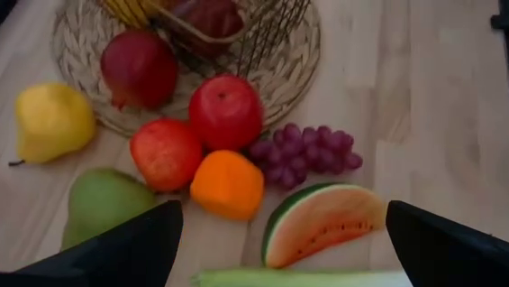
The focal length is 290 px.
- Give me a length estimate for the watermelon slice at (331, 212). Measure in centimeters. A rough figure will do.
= 13
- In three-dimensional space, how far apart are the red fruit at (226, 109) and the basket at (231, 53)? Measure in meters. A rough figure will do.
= 0.15
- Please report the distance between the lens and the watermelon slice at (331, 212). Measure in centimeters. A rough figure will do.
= 30
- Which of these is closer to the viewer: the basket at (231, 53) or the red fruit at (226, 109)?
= red fruit
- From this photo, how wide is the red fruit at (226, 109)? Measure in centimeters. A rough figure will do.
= 7
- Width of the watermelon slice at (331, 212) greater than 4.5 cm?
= yep
